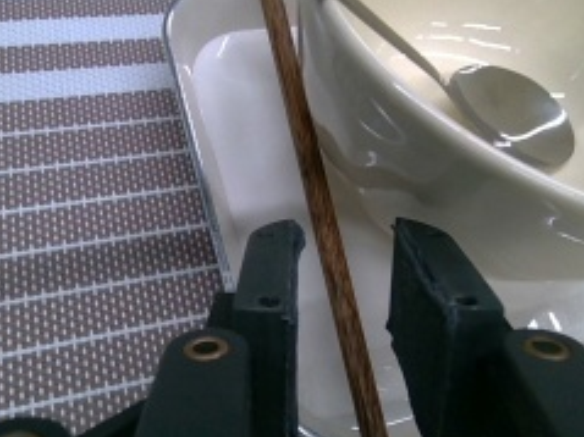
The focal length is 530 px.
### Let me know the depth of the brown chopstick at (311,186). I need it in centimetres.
The camera is 12.8 centimetres from the brown chopstick at (311,186).

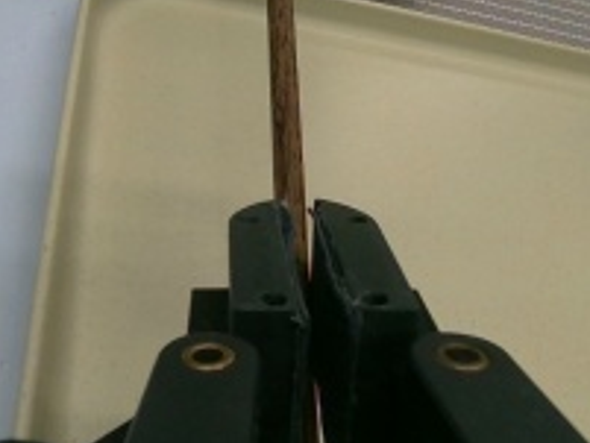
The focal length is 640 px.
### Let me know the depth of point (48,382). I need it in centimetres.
The camera is 12.8 centimetres from point (48,382).

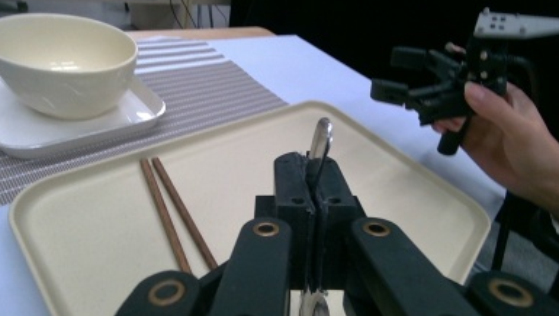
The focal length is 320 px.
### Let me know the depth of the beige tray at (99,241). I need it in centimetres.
The camera is 21.5 centimetres from the beige tray at (99,241).

